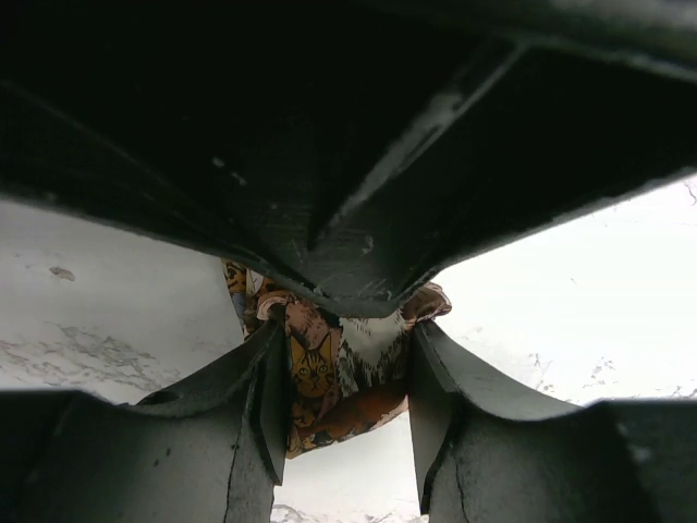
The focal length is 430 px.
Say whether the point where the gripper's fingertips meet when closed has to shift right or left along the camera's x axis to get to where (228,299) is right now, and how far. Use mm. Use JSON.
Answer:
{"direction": "left", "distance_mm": 43}

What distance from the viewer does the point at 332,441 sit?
4.79 inches

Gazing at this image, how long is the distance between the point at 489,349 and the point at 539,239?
5.0 cm

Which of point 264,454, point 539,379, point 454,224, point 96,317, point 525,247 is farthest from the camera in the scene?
point 539,379

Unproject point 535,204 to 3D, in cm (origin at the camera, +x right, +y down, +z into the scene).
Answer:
(2.2, -0.7, 5.1)

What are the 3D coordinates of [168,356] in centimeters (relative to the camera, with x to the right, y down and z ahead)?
(-6.7, 3.4, 15.3)

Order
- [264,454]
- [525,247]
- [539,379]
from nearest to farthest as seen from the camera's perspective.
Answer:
[264,454] → [525,247] → [539,379]

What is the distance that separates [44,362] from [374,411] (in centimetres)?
11.5

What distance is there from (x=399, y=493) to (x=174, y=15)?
20.5 cm

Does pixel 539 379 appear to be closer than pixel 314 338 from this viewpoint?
No

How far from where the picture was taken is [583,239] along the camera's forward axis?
173 mm

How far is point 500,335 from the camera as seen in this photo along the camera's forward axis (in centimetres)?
17.9

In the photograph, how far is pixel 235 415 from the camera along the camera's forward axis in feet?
0.225

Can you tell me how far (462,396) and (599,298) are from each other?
0.139 metres

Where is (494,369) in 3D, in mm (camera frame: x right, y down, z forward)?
(30, 23, 92)

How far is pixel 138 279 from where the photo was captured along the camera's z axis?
14.3 cm

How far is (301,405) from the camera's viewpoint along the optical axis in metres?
0.120

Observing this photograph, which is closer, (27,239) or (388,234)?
(388,234)

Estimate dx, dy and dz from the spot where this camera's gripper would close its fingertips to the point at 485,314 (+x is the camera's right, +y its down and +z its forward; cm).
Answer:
(5.5, 0.2, 2.5)

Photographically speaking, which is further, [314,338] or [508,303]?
[508,303]

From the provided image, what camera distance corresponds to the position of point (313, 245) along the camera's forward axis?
2.65 inches

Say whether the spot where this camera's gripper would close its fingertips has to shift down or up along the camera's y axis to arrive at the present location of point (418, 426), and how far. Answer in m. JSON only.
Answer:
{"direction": "down", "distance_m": 0.022}

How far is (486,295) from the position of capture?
0.172m

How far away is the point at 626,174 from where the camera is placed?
0.041 metres

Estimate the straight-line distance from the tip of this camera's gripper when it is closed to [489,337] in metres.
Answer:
0.066

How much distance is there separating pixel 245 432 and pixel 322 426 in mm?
51

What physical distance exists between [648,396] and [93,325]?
0.244 m
